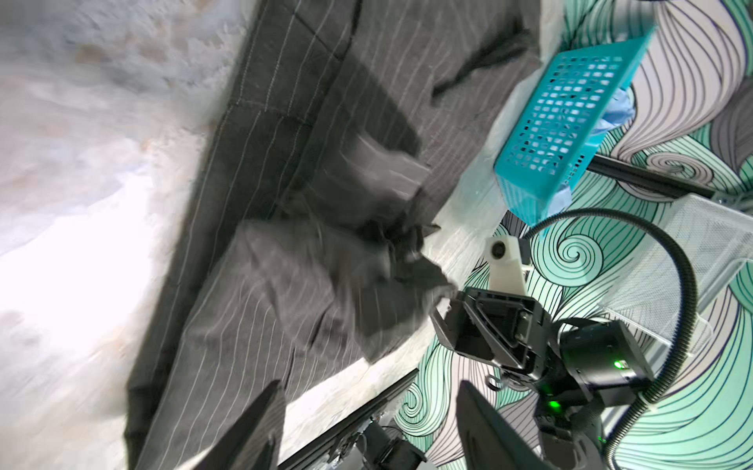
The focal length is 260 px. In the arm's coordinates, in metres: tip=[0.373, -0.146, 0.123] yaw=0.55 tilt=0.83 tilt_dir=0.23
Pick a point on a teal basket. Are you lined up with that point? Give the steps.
Teal basket: at (571, 122)
Going straight down, the gripper lands at: (227, 240)
Gap right in the picture ≈ 0.436 m
Gap up in the picture ≈ -0.014 m (measured in the arm's xy plane; from this camera angle, the point appears above the landing spot)
Picture right, in the arm's axes = (cos(yaw), sin(yaw)) = (cos(0.55), sin(0.55)) = (0.853, 0.523)
Picture up, in the arm's axes = (-sin(yaw), cos(yaw)) = (-0.523, 0.853)
Move = gap right · picture right + gap up · picture up = 0.436 · (0.853, 0.523) + (-0.014) · (-0.523, 0.853) = (0.379, 0.216) m
Goal = tip + move = (0.373, -0.146) + (0.379, 0.216) = (0.752, 0.070) m
Length of the move = √(0.379² + 0.216²) = 0.436 m
Lined up (within 0.02 m)? 0.436 ≥ 0.02, so no
